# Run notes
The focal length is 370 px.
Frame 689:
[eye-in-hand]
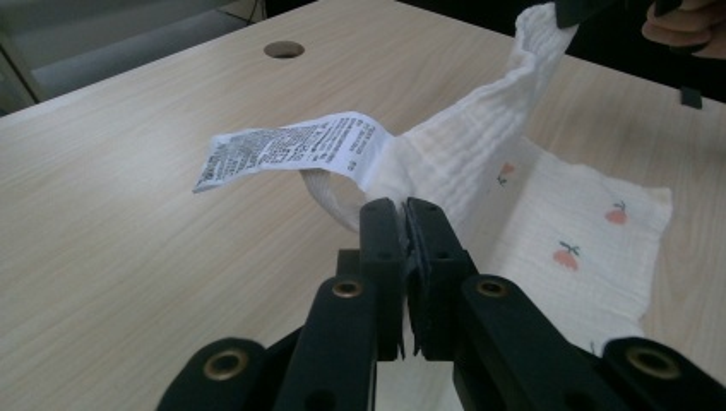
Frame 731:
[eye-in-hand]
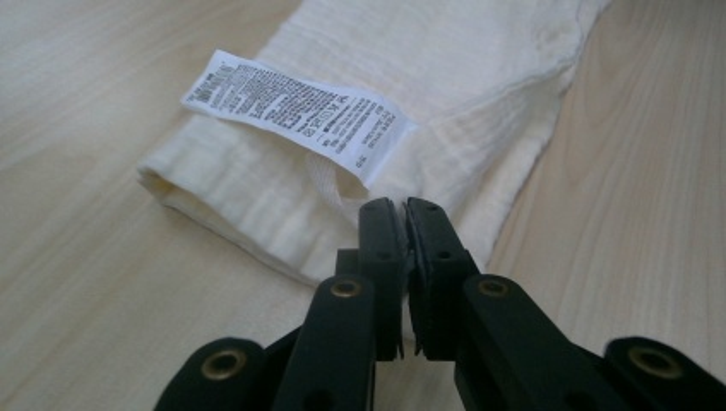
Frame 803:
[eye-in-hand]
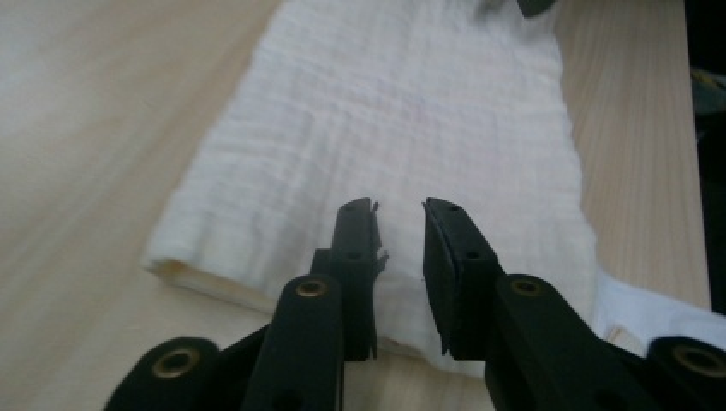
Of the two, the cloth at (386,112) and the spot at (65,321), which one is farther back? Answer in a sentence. My answer is the cloth at (386,112).
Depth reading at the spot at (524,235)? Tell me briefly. 0.147 meters.
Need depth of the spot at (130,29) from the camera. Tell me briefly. Around 0.174 meters.
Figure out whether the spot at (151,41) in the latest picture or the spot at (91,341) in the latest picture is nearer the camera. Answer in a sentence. That would be the spot at (91,341) in the latest picture.
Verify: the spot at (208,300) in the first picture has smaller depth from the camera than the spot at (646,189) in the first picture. yes
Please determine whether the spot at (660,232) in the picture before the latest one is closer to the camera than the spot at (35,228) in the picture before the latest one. no
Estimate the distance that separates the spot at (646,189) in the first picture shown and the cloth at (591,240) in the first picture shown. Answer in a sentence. I'd say 0.094 meters.
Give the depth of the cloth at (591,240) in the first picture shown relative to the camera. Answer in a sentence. It's about 0.278 meters away.
